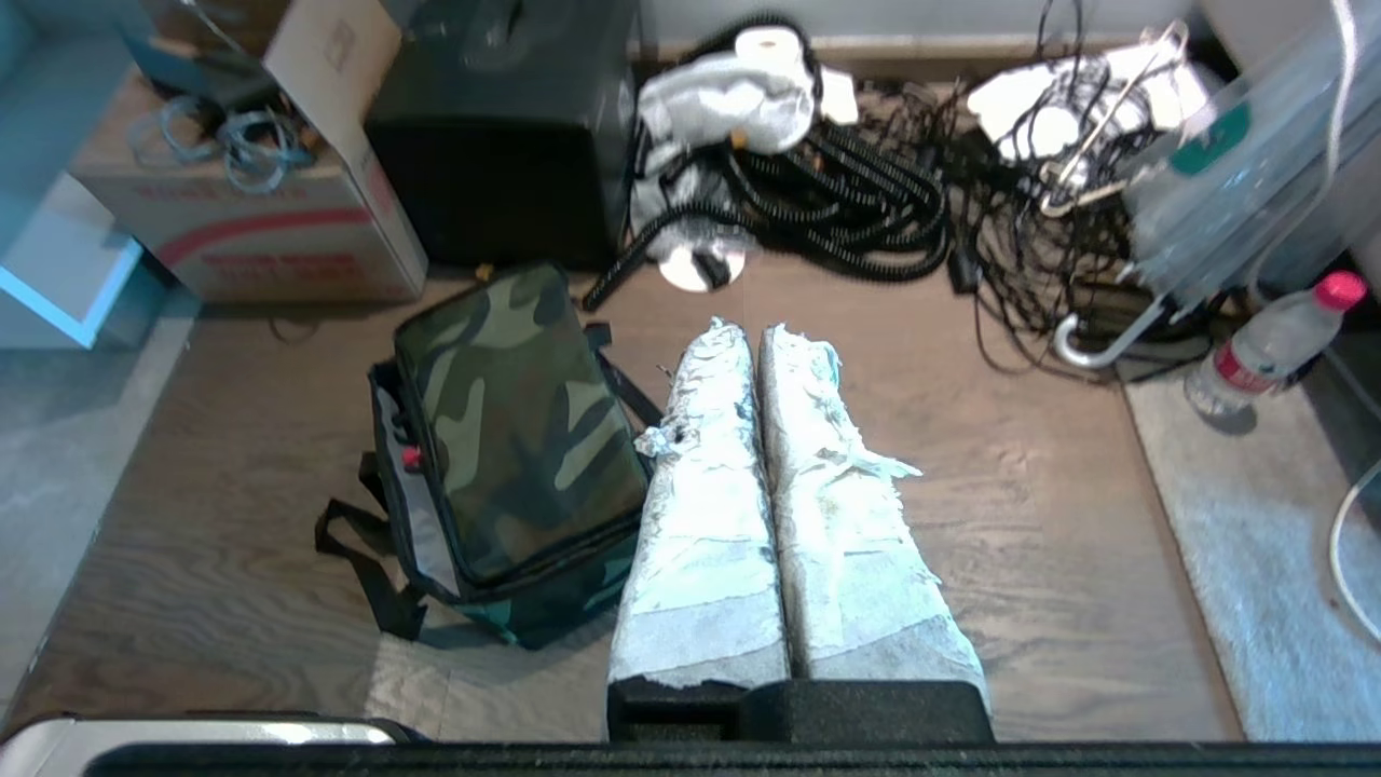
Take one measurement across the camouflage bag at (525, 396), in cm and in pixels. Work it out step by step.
Real span ≈ 33.2 cm
Edge pixels: (452, 606), (566, 279)
Apparent span = √((566 - 452)² + (606 - 279)²) = 346 px
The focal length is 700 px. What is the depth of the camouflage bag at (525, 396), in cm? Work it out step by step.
Distance = focal length × real span / apparent span = 700 × 33.2 / 346 = 67.2 cm
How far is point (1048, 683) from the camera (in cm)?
67.4
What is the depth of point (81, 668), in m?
0.705
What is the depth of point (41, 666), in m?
0.708
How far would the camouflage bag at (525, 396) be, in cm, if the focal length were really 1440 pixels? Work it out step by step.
Distance = focal length × real span / apparent span = 1440 × 33.2 / 346 = 138.2 cm
